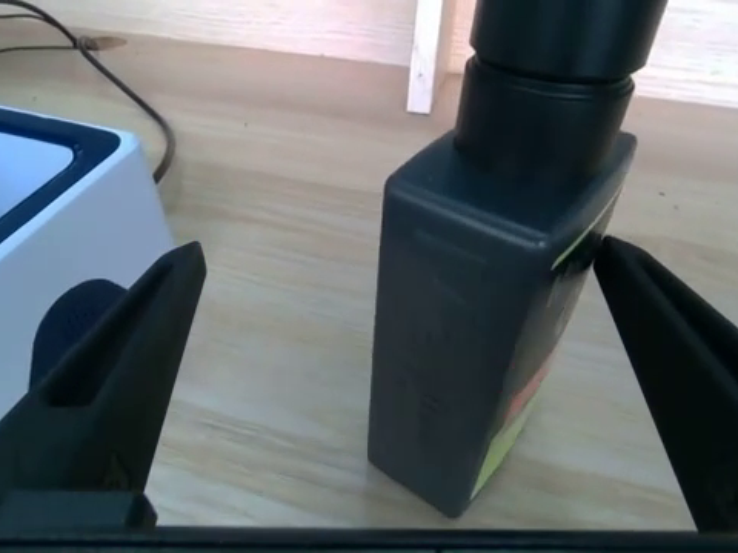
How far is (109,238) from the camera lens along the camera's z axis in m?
0.178

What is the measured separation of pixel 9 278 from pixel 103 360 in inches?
3.41

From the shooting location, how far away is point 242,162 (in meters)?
0.315

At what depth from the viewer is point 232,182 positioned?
0.297 meters

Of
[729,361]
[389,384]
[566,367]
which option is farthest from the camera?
[566,367]

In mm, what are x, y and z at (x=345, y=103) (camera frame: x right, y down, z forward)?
(-18, -130, 377)

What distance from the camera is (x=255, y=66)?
43.0 cm

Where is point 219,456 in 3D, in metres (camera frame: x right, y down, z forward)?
(-0.053, 0.064, 0.176)

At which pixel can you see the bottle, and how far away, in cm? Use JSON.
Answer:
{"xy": [492, 307], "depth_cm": 9.9}

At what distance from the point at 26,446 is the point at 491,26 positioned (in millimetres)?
99

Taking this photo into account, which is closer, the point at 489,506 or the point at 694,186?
the point at 489,506

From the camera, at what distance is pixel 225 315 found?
0.725 ft

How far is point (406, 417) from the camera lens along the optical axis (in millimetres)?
141

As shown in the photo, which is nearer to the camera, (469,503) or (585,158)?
(585,158)

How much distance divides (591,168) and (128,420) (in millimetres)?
97

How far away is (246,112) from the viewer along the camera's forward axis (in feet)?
1.201

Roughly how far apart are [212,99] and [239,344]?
0.249 meters

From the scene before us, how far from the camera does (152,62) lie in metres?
0.438
